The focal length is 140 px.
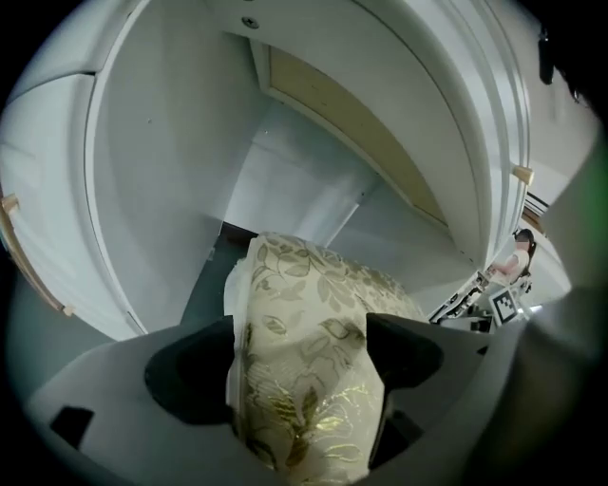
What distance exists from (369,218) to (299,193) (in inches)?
13.51

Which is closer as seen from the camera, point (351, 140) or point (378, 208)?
point (351, 140)

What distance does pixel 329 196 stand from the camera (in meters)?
0.661

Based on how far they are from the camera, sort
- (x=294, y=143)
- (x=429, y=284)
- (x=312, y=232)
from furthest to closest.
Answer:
(x=312, y=232) → (x=294, y=143) → (x=429, y=284)

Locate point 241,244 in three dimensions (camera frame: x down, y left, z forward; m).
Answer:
(0.001, 0.312, 0.705)

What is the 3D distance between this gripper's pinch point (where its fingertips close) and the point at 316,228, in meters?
0.677

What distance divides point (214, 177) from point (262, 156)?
0.996 feet

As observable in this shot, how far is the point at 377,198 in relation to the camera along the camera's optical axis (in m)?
0.603

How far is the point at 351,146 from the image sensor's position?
30.0 centimetres

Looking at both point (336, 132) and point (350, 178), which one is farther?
point (350, 178)

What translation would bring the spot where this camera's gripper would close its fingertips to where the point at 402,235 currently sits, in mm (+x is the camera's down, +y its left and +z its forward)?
(-84, -357, 352)

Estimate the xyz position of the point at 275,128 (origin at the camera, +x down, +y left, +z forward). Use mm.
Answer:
(-436, 103, 448)

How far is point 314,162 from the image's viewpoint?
55.6cm

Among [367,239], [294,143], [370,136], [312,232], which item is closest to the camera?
[370,136]

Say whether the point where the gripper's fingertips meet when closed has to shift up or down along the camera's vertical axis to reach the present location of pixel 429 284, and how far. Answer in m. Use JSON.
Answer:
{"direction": "down", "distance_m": 0.065}

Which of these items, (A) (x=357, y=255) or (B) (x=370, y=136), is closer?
(B) (x=370, y=136)

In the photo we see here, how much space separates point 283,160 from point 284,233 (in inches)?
13.94

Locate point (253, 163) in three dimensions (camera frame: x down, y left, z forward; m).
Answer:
(-0.327, 0.200, 0.520)

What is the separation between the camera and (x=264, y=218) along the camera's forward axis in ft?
2.246

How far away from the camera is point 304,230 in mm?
764

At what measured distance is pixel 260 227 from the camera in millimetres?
707

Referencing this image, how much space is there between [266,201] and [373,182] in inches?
20.99

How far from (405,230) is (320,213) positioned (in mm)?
396

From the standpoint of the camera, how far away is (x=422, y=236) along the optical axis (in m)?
0.386

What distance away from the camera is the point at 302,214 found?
706 millimetres

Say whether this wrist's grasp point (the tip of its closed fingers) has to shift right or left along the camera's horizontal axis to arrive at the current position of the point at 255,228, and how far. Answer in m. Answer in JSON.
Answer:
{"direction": "left", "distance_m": 0.249}

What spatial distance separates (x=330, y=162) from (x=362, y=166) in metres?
0.161
